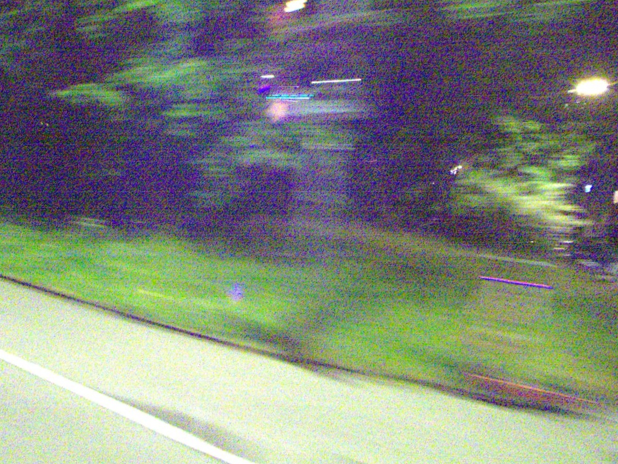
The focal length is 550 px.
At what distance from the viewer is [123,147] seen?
10.0m

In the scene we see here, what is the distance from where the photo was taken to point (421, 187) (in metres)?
21.6

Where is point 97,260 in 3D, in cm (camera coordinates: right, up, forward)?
(-312, -42, 776)

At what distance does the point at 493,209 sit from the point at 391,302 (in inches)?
498

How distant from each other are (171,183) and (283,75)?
64.7 feet

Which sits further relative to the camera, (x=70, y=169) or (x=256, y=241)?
(x=70, y=169)

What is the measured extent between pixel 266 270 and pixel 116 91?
3882 millimetres

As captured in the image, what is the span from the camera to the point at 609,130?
36.7 feet

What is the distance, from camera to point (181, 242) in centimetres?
1028

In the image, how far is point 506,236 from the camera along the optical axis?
719 inches

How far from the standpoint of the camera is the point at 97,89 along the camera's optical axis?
8.73 m

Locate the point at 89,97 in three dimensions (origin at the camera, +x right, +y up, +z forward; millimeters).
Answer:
(-3685, 2174, 8744)

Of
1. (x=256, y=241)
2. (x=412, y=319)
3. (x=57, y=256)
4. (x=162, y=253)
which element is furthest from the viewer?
(x=256, y=241)

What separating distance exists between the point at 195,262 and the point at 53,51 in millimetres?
6262

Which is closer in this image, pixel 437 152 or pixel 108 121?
pixel 108 121

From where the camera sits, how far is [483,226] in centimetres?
2051

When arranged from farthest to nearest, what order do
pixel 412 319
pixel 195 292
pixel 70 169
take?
pixel 70 169
pixel 195 292
pixel 412 319

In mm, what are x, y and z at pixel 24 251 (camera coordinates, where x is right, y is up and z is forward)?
(-4420, -298, 8031)

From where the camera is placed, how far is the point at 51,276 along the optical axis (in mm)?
6929

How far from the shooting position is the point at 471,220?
768 inches

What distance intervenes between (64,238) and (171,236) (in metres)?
2.11

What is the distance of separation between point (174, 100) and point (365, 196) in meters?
17.5

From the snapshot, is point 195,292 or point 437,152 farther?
point 437,152
